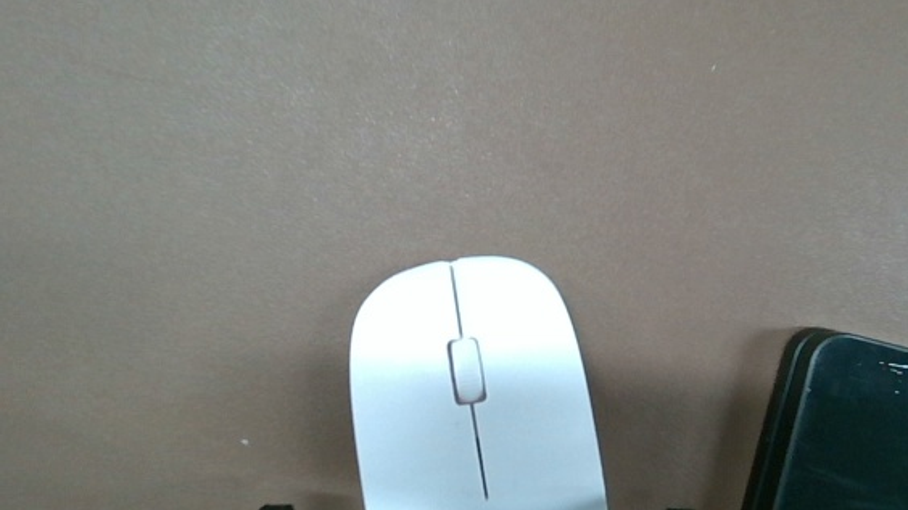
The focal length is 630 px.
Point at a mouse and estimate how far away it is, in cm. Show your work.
Pixel: (480, 472)
Edge pixels: (360, 483), (598, 449)
Apparent span = √((598 - 360)² + (483 - 449)²) = 240 px
Actual span ≈ 5.7 cm
Depth = focal length · actual span / apparent span = 630 · 5.7 / 240 = 15.0 cm
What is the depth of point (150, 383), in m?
0.165
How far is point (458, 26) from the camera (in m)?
0.168
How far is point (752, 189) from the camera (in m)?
0.177
